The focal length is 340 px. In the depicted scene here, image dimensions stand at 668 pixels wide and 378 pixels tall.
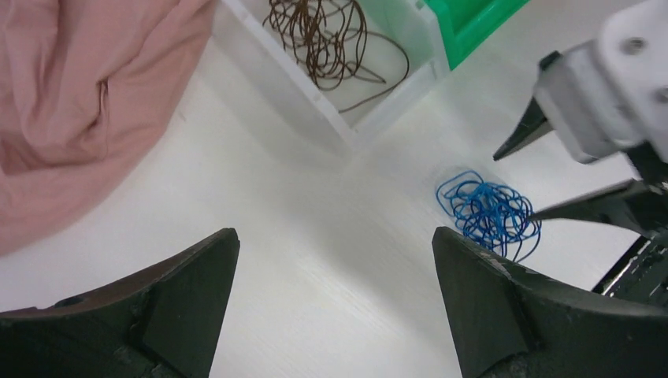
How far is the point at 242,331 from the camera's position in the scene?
357 millimetres

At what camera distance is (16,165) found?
12.27 inches

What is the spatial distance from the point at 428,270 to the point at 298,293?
138mm

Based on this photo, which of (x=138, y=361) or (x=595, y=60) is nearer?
(x=138, y=361)

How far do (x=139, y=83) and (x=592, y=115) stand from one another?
35.7 centimetres

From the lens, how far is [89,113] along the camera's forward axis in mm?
324

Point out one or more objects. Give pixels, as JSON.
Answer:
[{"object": "dark brown cables", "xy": [323, 40]}]

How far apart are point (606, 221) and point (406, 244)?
183mm

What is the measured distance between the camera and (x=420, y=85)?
0.31 meters

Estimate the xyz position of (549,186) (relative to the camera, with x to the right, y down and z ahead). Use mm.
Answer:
(218, -4, 352)

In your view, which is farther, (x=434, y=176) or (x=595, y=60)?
(x=434, y=176)

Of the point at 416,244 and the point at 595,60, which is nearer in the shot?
the point at 595,60

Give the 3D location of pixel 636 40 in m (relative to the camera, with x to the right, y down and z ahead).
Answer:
(0.096, -0.048, 0.109)

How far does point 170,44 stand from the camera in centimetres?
31.7

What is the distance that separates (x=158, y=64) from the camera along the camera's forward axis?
1.070ft

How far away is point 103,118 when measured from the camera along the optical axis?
326mm

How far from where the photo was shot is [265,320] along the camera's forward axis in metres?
0.36

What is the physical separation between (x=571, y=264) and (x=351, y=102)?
0.28 metres
